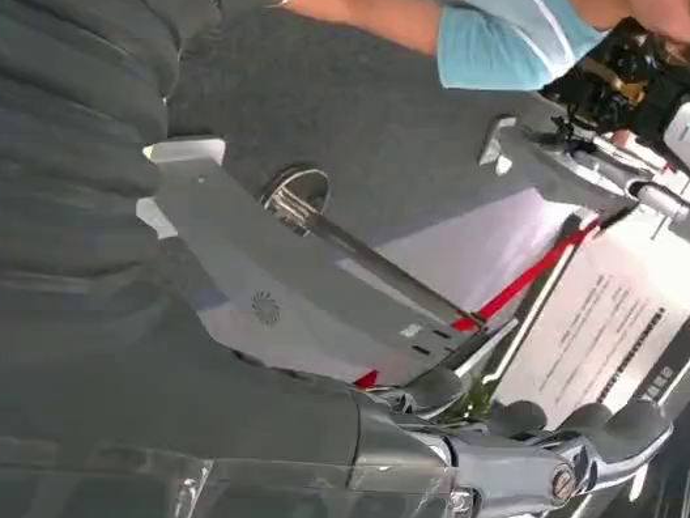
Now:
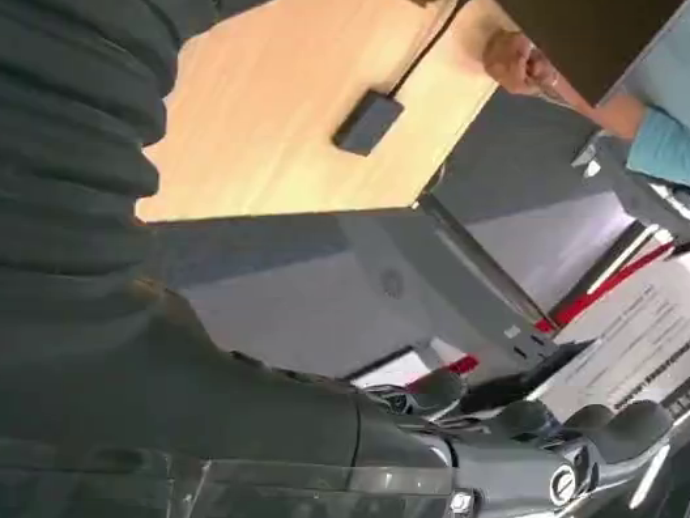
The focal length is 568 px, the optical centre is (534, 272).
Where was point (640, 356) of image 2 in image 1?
[607, 347]
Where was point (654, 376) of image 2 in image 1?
[624, 364]
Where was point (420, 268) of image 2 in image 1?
[292, 284]
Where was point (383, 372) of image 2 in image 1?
hidden
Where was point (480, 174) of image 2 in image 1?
[377, 188]
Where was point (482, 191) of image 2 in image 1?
[386, 206]
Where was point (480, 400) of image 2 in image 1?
hidden
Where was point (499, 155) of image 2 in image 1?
[392, 163]
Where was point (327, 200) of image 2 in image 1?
out of view
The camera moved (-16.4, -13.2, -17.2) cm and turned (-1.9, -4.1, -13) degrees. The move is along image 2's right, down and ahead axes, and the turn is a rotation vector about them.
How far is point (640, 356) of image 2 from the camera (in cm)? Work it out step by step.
Same point in image 1: (607, 347)
Lens distortion: small
Without the rotation = (607, 347) rotated by (1.9, 4.1, 13) degrees = (631, 348)
Parallax in x = 631 - 640 = -9 px, too small to triangulate
Depth ≈ 771.5 cm
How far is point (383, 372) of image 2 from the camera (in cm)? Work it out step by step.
Same point in image 1: hidden, so can't triangulate
Depth ≈ 420.4 cm
